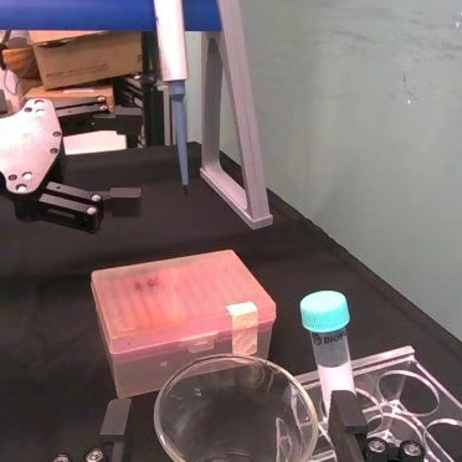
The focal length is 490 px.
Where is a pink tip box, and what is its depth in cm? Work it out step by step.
Location: (181, 309)
Endpoints: (102, 336), (267, 295)
Size in the image = √((267 − 102)² + (336 − 295)²) = 170 px
Physical size ≈ 11.9 cm
Distance = focal length × physical size ÷ size in the image = 490 × 11.9 ÷ 170 = 34.3 cm
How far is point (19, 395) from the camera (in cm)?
32.8
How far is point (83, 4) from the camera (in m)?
0.420
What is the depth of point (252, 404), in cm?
15.3
